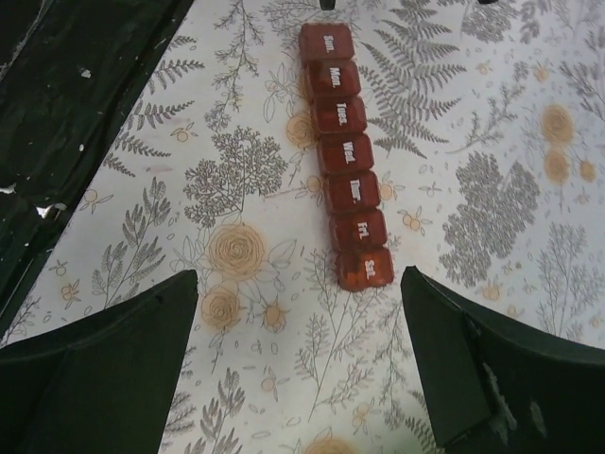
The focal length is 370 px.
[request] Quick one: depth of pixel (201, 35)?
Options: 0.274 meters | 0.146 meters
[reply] 0.274 meters
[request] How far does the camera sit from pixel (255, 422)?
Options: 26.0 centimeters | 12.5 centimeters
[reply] 26.0 centimeters
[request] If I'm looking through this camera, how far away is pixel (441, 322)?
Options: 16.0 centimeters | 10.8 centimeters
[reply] 10.8 centimeters
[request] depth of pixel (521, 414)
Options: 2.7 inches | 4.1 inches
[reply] 2.7 inches
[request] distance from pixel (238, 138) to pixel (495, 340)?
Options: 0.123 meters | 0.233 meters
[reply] 0.233 meters
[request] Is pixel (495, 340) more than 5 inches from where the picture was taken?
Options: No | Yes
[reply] No
